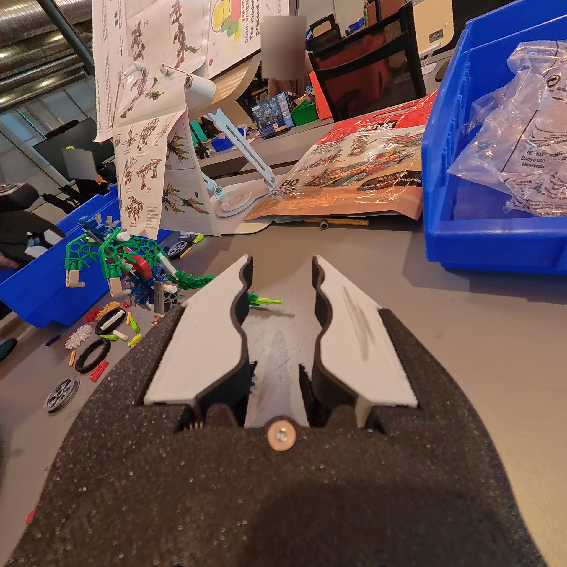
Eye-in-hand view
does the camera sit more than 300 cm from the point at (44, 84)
yes
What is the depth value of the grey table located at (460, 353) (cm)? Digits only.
14.8
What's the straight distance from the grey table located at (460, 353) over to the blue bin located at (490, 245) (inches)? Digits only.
2.6
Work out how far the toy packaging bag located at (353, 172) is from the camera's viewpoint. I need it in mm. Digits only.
342
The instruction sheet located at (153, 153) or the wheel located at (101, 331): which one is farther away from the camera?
wheel
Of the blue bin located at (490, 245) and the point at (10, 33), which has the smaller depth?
blue bin located at (490, 245)
